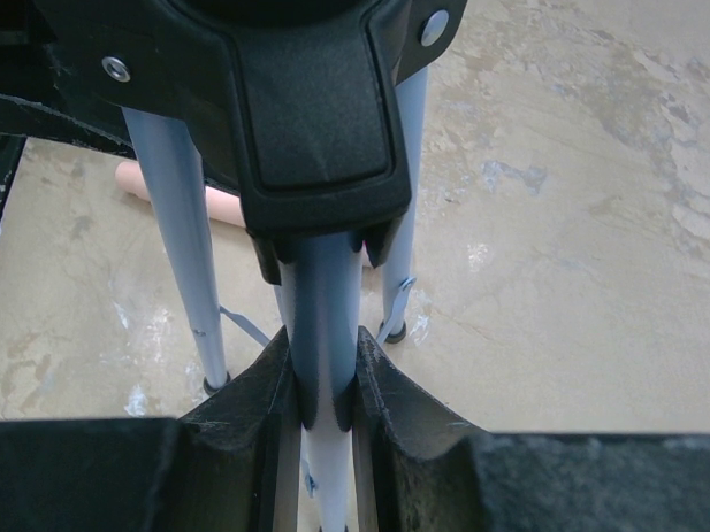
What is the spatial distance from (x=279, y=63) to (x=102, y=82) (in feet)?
0.166

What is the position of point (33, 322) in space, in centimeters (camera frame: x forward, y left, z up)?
(36.5, 24.5, -4.3)

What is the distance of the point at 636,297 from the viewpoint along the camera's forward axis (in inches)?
15.75

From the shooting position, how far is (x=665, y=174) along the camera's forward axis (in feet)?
1.489

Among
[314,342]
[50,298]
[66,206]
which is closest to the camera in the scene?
[314,342]

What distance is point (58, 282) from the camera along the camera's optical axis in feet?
1.249

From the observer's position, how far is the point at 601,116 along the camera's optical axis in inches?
18.86

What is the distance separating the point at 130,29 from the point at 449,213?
1.166 feet

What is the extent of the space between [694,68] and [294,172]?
23.12 inches

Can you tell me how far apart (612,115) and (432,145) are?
17.8 centimetres

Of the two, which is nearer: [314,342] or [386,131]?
[386,131]

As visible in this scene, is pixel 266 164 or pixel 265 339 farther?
pixel 265 339

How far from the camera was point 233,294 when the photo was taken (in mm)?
382

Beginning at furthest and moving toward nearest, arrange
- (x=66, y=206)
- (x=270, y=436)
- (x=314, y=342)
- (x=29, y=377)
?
(x=66, y=206) → (x=29, y=377) → (x=314, y=342) → (x=270, y=436)

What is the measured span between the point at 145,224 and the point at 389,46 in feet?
1.212

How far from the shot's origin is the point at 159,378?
1.156 ft

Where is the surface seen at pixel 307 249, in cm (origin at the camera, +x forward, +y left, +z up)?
(8.4, 0.8, 0.3)

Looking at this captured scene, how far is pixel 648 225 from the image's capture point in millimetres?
429

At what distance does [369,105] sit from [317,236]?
0.022 m

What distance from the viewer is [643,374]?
1.223 ft

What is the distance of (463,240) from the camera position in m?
0.414

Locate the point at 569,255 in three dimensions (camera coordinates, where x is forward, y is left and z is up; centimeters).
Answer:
(41.3, -17.2, 0.8)
